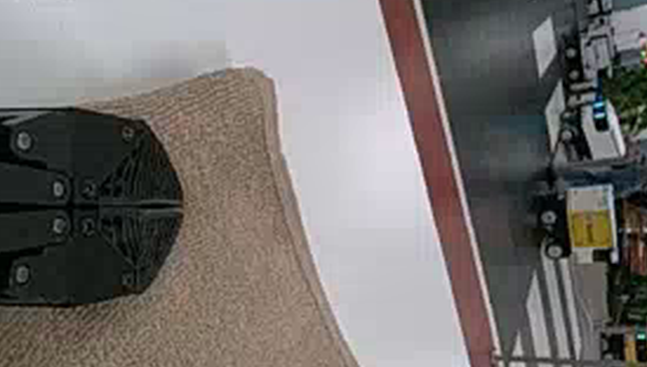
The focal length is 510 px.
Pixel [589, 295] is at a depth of 5.8 m.
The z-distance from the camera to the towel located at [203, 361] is 0.2 m.
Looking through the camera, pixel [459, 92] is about 3.0 m away.
